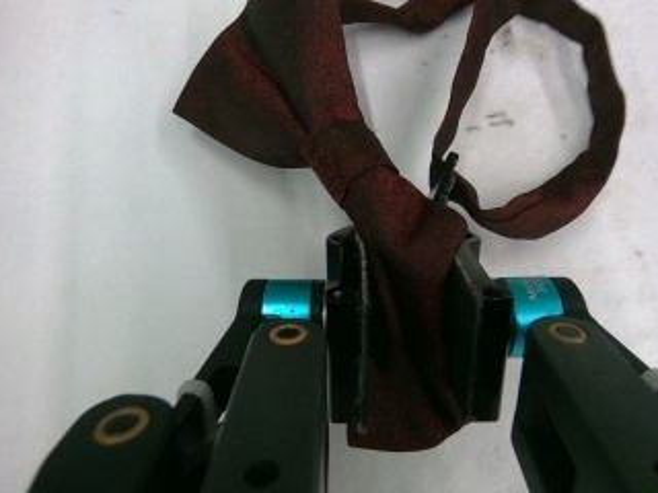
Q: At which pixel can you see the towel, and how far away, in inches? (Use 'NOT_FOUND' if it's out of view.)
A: NOT_FOUND
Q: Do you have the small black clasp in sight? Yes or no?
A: Yes
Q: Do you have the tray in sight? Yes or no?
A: No
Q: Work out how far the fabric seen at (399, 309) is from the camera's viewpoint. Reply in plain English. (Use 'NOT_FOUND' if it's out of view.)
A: Close to 4 inches.
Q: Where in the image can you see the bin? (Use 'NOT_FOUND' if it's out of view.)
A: NOT_FOUND
